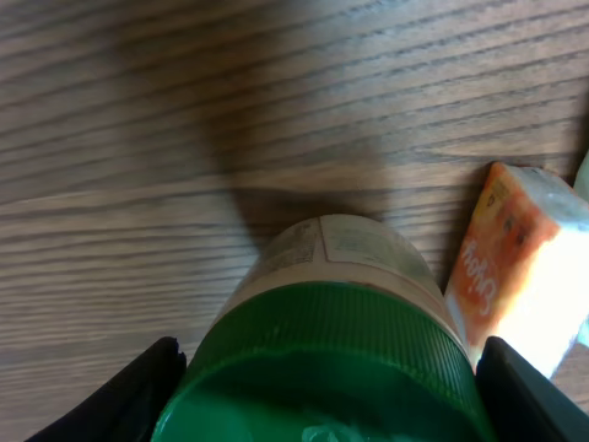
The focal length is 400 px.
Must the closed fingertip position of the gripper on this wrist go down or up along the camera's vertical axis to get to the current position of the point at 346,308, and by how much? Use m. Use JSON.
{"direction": "up", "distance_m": 0.018}

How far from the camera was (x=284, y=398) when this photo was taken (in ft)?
0.22

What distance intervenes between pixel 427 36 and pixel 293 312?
0.10m

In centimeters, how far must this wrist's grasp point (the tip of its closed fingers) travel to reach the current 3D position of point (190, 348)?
11.0

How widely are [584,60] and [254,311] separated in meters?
0.14

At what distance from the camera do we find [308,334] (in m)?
0.07

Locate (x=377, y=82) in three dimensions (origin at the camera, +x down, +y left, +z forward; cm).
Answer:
(-4.5, -2.7, 13.0)

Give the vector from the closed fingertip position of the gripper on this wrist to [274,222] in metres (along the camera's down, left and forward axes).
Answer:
(-0.033, 0.009, 0.061)

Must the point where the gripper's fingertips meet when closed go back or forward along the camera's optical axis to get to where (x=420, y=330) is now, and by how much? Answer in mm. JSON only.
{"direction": "back", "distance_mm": 20}

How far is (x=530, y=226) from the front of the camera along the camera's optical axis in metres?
0.12

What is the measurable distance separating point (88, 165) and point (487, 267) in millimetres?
143

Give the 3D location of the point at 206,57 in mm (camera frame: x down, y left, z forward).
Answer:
(-51, 27, 125)

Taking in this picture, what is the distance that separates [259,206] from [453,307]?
0.09 metres

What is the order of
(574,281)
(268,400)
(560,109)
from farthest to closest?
(560,109)
(574,281)
(268,400)

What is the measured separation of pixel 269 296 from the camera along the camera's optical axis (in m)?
0.08

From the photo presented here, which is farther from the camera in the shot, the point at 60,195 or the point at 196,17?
the point at 60,195

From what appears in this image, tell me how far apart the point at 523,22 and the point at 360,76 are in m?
0.05

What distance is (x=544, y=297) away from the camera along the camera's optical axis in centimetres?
11.3

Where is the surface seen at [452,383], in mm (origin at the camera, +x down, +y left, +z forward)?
(28, -27, 68)

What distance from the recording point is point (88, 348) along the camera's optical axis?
187 mm

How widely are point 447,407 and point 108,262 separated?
0.14 metres

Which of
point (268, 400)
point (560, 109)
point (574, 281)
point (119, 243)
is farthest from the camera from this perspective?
point (119, 243)

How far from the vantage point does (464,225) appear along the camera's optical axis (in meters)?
0.16

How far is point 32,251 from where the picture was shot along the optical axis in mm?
159

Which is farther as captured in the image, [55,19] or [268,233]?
[268,233]

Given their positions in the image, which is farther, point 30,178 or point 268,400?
point 30,178

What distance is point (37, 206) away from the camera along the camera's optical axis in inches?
5.87
